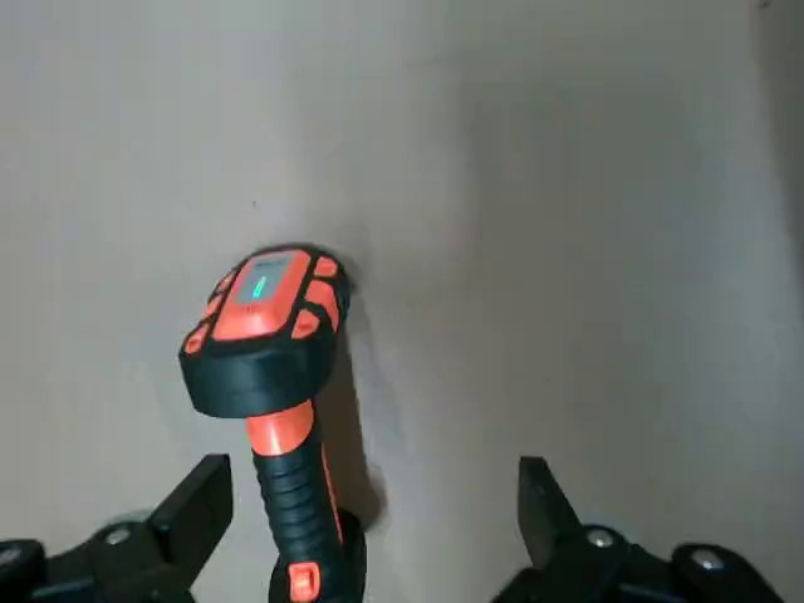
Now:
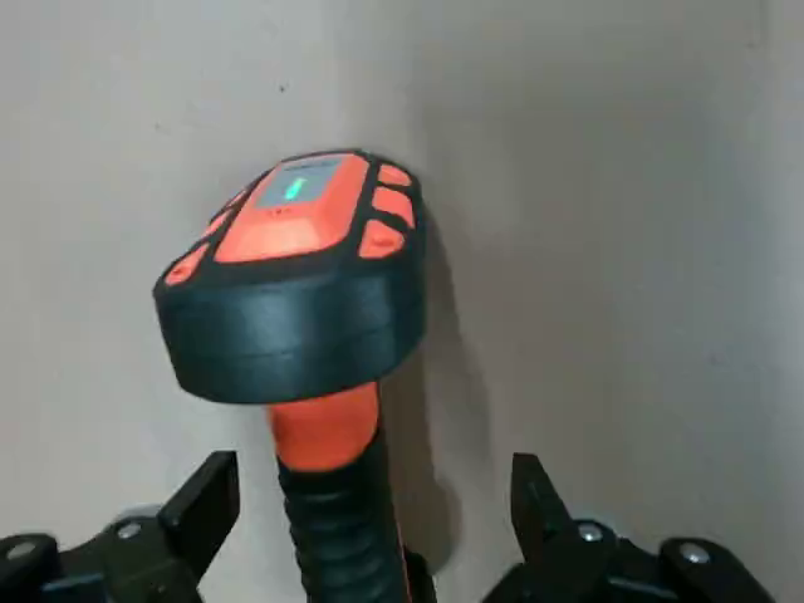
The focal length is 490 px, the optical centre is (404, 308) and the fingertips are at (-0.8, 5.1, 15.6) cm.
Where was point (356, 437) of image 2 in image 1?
[300, 431]
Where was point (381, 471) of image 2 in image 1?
[313, 454]
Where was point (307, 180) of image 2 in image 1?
[267, 279]
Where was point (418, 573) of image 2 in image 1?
[353, 526]
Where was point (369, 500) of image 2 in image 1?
[309, 470]
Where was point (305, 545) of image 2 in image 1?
[270, 499]
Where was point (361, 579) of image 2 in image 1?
[299, 519]
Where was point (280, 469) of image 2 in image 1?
[253, 454]
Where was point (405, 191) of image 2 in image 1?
[329, 280]
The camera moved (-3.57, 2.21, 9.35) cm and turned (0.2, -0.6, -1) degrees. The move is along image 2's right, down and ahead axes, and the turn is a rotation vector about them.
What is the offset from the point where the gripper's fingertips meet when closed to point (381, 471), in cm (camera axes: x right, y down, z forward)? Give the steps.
Same point in image 1: (313, 454)
Lens distortion: small
Corrected for the turn = (313, 454) rotated by (-0.2, 0.6, 1) degrees = (316, 454)
Disparity in x = 316 - 381 = -65 px
Pixels from centre = 316 - 404 = -88 px
Depth = (focal length * move right - pixels from centre * move ahead) / disparity = (490 * (-3.57) - (-88) * 9.35) / (-65) = (-1749.3 - (-822.8)) / (-65) = -926.5 / (-65) = 14.3 cm
Right of the camera = (x - centre x) * depth / focal length = (381 - 404) * 14.3 / 490 = -0.7 cm
Down from the camera = (y - centre y) * depth / focal length = (471 - 308) * 14.3 / 490 = 4.8 cm
Offset = (right, down, depth) - fingertips = (-0.7, 4.8, 14.3) - (-0.8, 5.1, 15.6) = (0.1, -0.3, -1.3) cm
Would closing now pinch that exact spot? yes
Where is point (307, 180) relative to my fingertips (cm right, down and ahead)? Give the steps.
Same point in image 1: (267, 279)
Lens distortion: small
Corrected for the turn = (267, 279) rotated by (-0.2, 0.6, 1) degrees = (273, 278)
Disparity in y = 278 - 180 = 98 px
Pixels from centre = 278 - 308 = -30 px
Depth = (focal length * move down - pixels from centre * move ahead) / disparity = (490 * 2.21 - (-30) * 9.35) / 98 = (1082.9 - (-280.5)) / 98 = 1363.4 / 98 = 13.9 cm
Right of the camera = (x - centre x) * depth / focal length = (307 - 404) * 13.9 / 490 = -2.8 cm
Down from the camera = (y - centre y) * depth / focal length = (180 - 308) * 13.9 / 490 = -3.6 cm
Offset = (right, down, depth) - fingertips = (-2.8, -3.6, 13.9) - (-0.8, 5.1, 15.6) = (-2.0, -8.7, -1.7) cm
Would closing now pinch that exact spot? no
